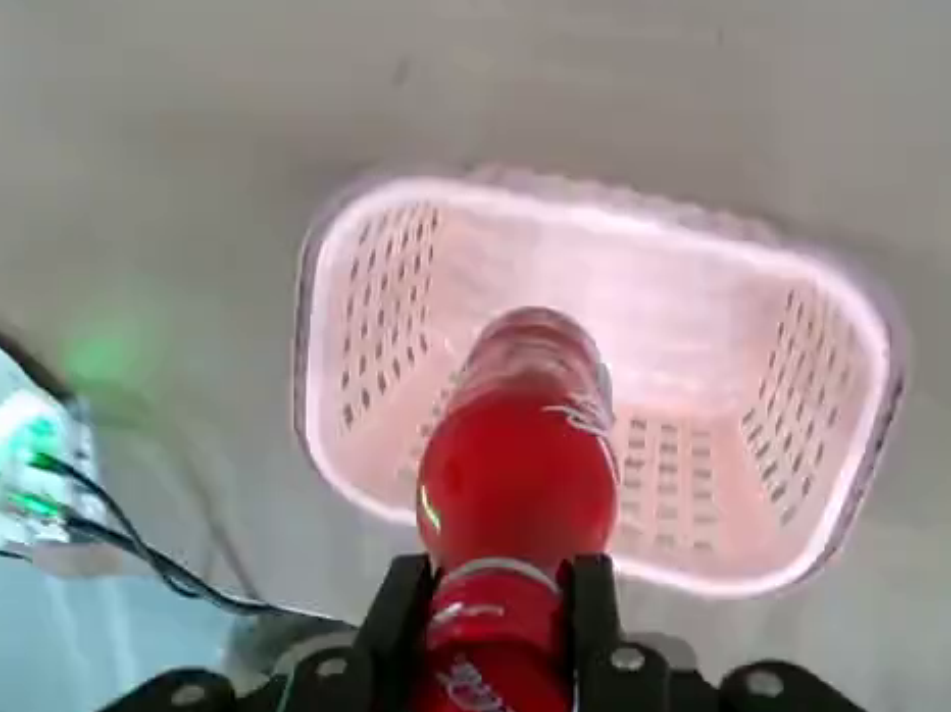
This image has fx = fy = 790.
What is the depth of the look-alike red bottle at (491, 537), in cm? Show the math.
Physical size ≈ 3.9 cm
Edge pixels: (422, 536), (606, 540)
Size in pixels = sqrt((606 - 422)^2 + (540 - 536)^2) = 184 px
Distance = focal length * physical size / size in pixels = 790 * 3.9 / 184 = 16.7 cm
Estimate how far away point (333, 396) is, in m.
0.448
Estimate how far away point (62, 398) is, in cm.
68.1
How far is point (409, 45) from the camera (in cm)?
51.1
